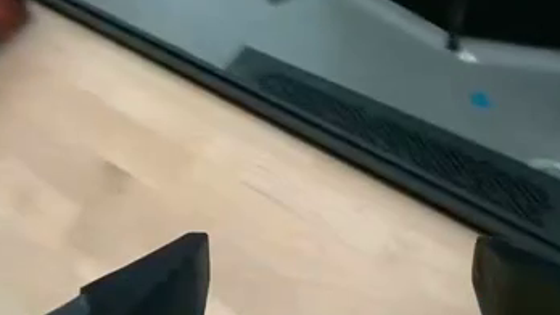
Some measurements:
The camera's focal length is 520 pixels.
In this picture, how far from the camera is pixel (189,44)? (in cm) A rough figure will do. 176 cm
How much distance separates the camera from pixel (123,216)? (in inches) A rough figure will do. 18 in
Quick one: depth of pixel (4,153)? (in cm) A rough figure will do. 52 cm
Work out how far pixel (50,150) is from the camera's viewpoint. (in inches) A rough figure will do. 20 in
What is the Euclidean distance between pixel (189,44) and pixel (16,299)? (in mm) 1420 mm
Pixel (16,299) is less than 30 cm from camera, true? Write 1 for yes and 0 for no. 0
